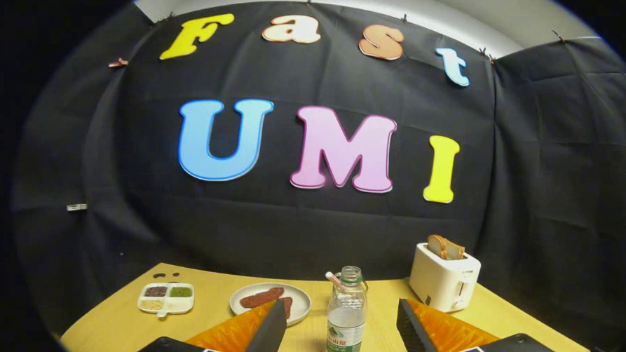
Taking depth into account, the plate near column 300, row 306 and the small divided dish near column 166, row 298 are 13.5 inches apart.
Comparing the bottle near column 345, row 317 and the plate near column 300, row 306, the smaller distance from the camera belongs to the bottle.
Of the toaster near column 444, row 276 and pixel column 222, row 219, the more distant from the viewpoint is pixel column 222, row 219.
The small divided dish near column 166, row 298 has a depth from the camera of 15.5 inches.
